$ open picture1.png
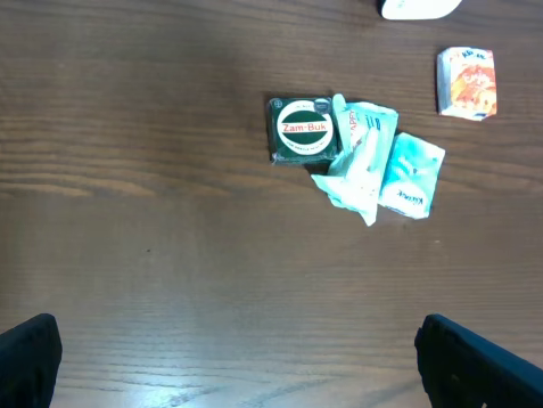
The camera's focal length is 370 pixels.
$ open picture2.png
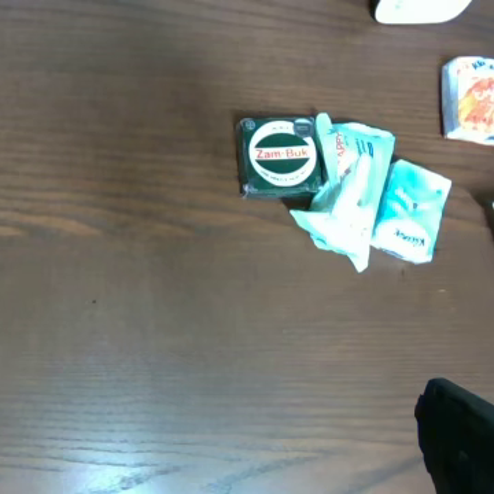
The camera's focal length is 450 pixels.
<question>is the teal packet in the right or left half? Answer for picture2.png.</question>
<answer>right</answer>
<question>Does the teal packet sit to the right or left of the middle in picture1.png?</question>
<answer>right</answer>
